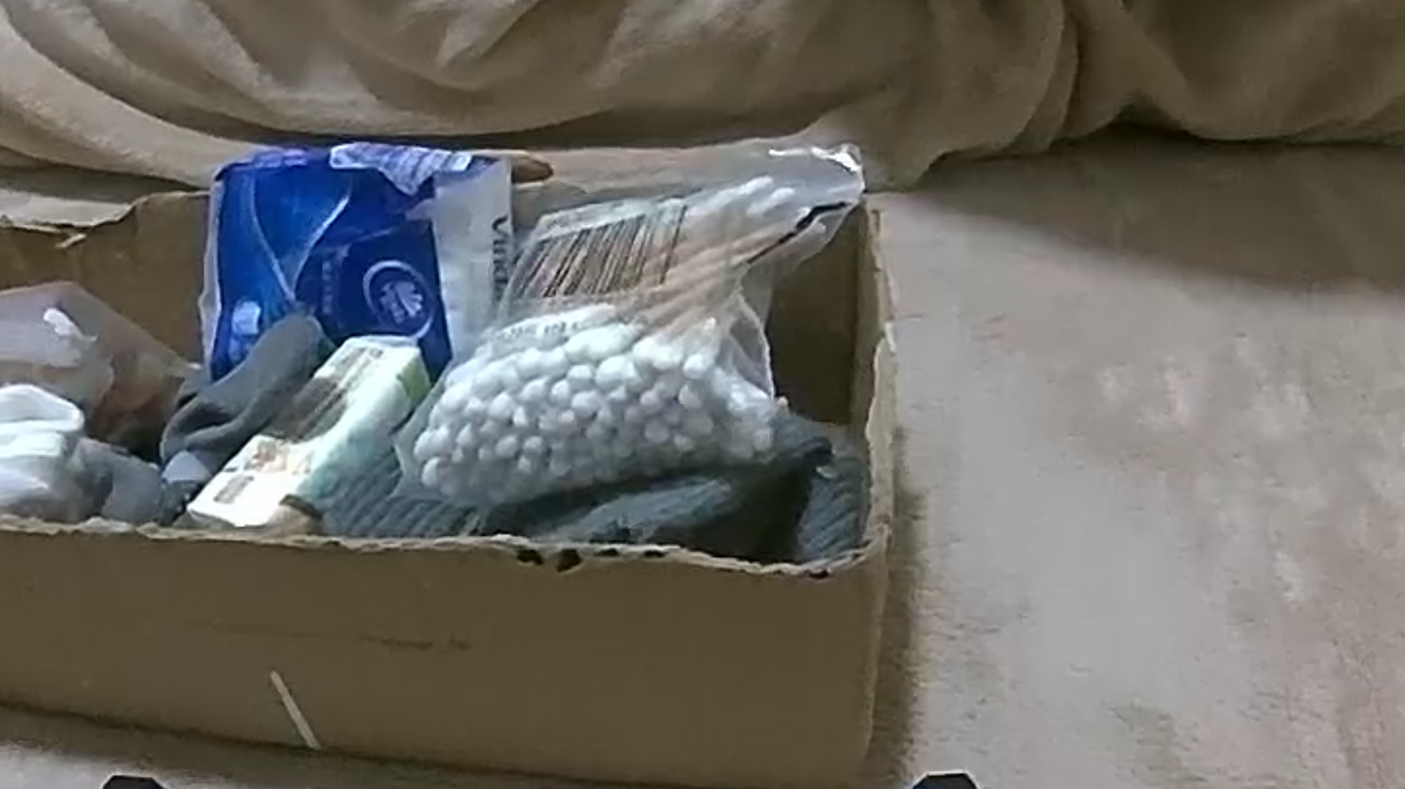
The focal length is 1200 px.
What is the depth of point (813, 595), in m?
0.181
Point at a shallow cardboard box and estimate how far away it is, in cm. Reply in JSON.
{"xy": [669, 669], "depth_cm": 19.8}
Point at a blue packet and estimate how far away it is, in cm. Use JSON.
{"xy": [366, 238], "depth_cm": 27.0}
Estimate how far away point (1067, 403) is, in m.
0.289
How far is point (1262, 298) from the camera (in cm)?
31.1
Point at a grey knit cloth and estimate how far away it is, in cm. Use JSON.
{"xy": [799, 510], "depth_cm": 22.7}
